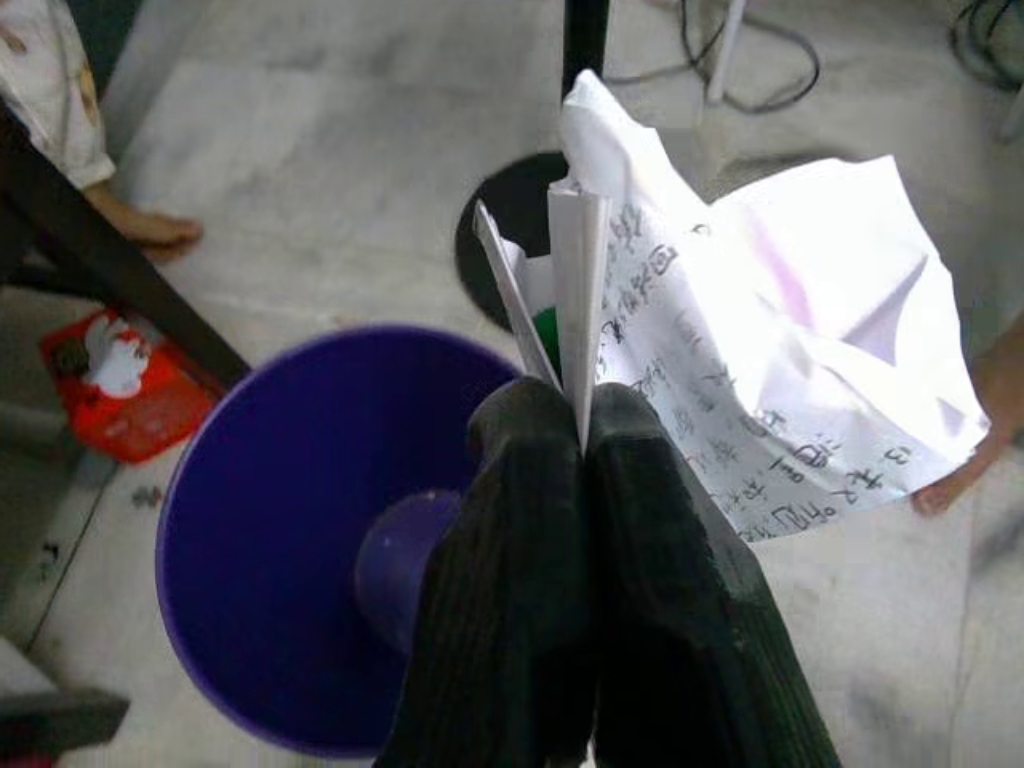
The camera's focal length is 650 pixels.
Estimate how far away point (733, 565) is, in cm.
6.3
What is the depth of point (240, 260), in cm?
84.6
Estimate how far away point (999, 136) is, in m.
0.872
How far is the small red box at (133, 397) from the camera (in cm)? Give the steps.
Physical span ≈ 16.3 cm
Opposite edges: (93, 315), (160, 450)
Span in pixels = √((160 − 93)² + (450 − 315)²) = 151 px
Distance = focal length × physical span / span in pixels = 650 × 16.3 / 151 = 70.2 cm
